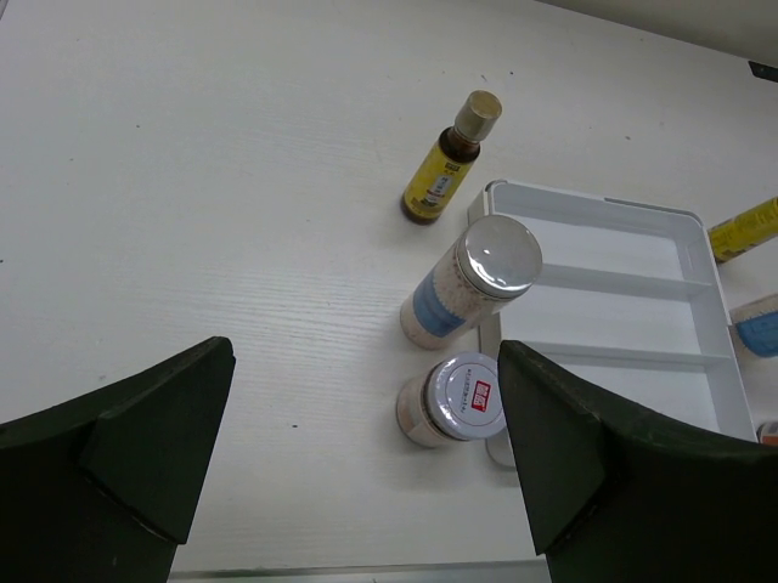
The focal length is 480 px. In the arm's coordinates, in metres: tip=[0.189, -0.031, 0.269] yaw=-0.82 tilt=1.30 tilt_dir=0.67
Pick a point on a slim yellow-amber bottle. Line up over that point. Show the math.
Slim yellow-amber bottle: at (441, 173)
Where the gripper would land: (284, 439)
Offset right in the picture ~ 0.108 m
Offset up in the picture ~ 0.215 m
Picture right, in the arm's axes = (cos(yaw), sin(yaw)) = (cos(-0.82), sin(-0.82)) = (0.682, -0.731)
Picture up, in the arm's axes = (-sin(yaw), cos(yaw)) = (0.731, 0.682)
Move = offset right * picture right + offset up * picture up = 0.108 * (0.682, -0.731) + 0.215 * (0.731, 0.682) = (0.231, 0.068) m
New position = tip + move = (0.189, -0.031) + (0.231, 0.068) = (0.420, 0.037) m
Length of the move = sqrt(0.231**2 + 0.068**2) = 0.241 m
Already lined up (within 0.02 m)? 0.241 >= 0.02, so no
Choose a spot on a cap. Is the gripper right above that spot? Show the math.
Cap: at (477, 118)
Where the gripper would land: (284, 439)
Offset right in the picture ~ 0.109 m
Offset up in the picture ~ 0.218 m
Picture right, in the arm's axes = (cos(yaw), sin(yaw)) = (cos(-0.82), sin(-0.82)) = (0.682, -0.731)
Picture up, in the arm's axes = (-sin(yaw), cos(yaw)) = (0.731, 0.682)
Move = offset right * picture right + offset up * picture up = 0.109 * (0.682, -0.731) + 0.218 * (0.731, 0.682) = (0.234, 0.069) m
New position = tip + move = (0.189, -0.031) + (0.234, 0.069) = (0.423, 0.038) m
Length of the move = sqrt(0.234**2 + 0.069**2) = 0.244 m
Lined up (within 0.02 m)? 0.244 >= 0.02, so no
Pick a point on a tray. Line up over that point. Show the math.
Tray: at (623, 309)
Where the gripper would land: (284, 439)
Offset right in the picture ~ 0.343 m
Offset up in the picture ~ 0.143 m
Picture right, in the arm's axes = (cos(yaw), sin(yaw)) = (cos(-0.82), sin(-0.82)) = (0.682, -0.731)
Picture up, in the arm's axes = (-sin(yaw), cos(yaw)) = (0.731, 0.682)
Move = offset right * picture right + offset up * picture up = 0.343 * (0.682, -0.731) + 0.143 * (0.731, 0.682) = (0.338, -0.153) m
New position = tip + move = (0.189, -0.031) + (0.338, -0.153) = (0.527, -0.184) m
Length of the move = sqrt(0.338**2 + (-0.153)**2) = 0.371 m
Already lined up (within 0.02 m)? 0.371 >= 0.02, so no
